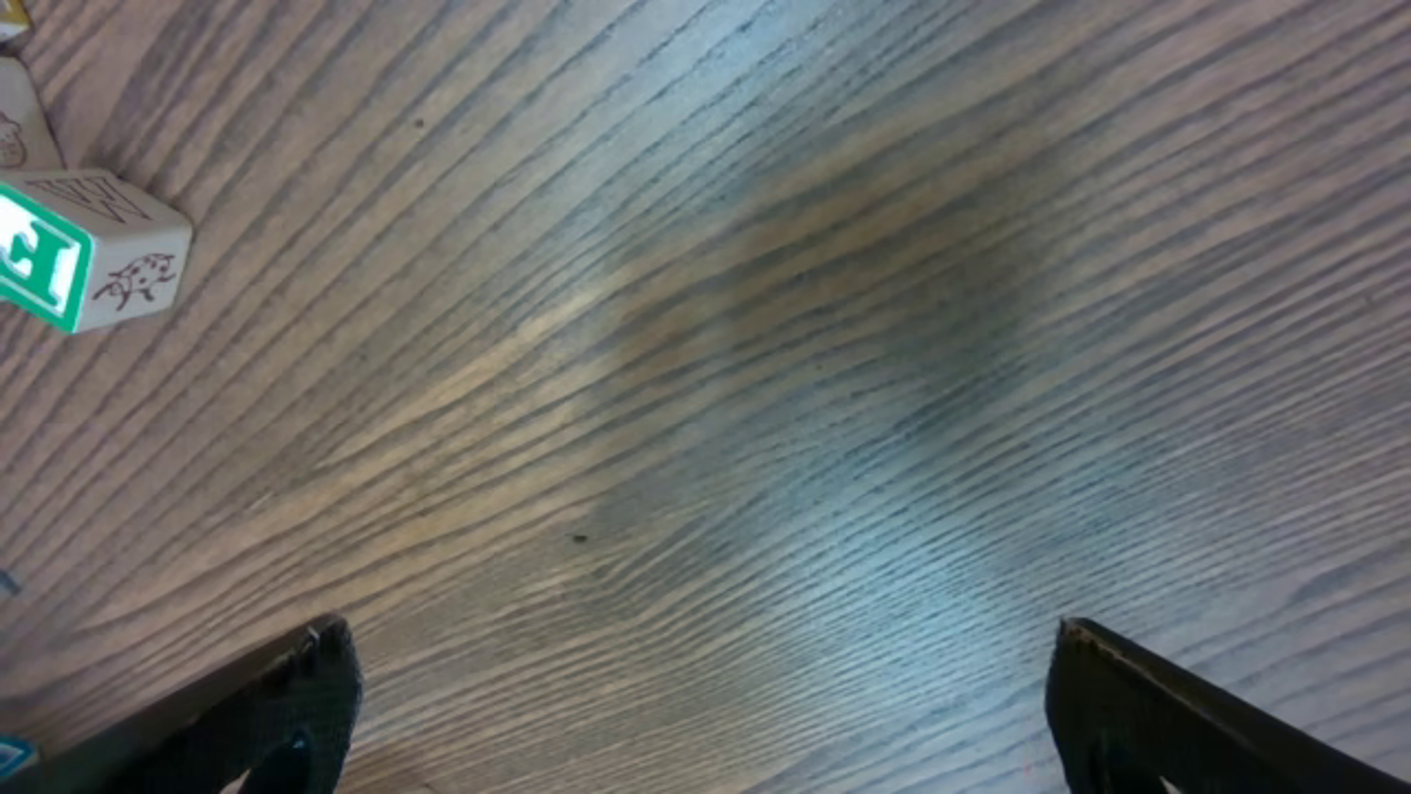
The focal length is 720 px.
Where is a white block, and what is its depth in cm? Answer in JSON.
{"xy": [95, 241], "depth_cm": 17.2}
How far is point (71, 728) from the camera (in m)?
0.28
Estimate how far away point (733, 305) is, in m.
0.18
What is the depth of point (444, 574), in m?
0.23
